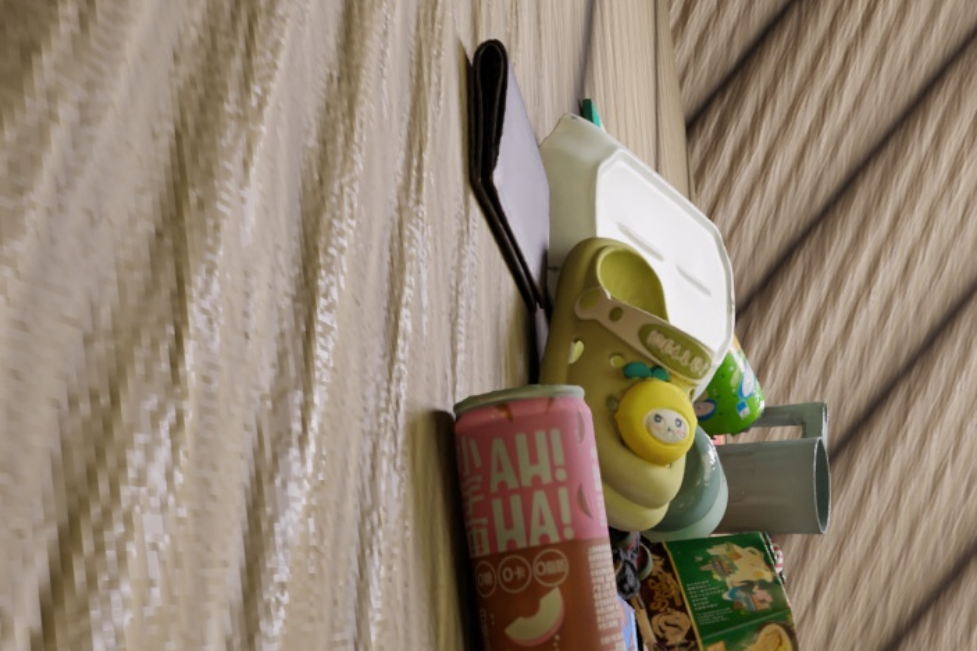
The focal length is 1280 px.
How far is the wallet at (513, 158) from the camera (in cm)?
70.0
